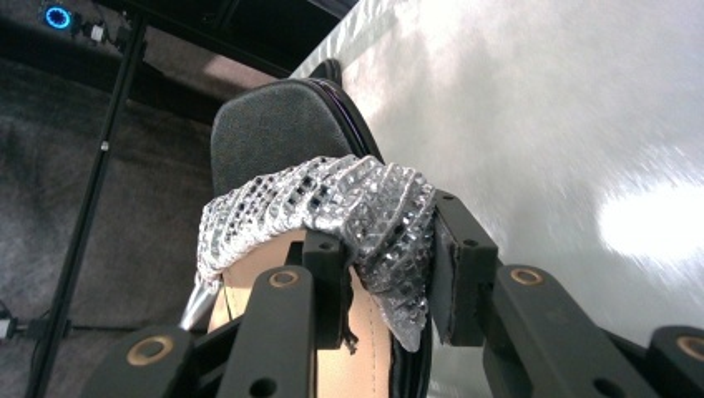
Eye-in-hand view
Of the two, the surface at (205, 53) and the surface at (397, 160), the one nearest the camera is the surface at (397, 160).
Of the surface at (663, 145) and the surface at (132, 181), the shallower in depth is the surface at (663, 145).
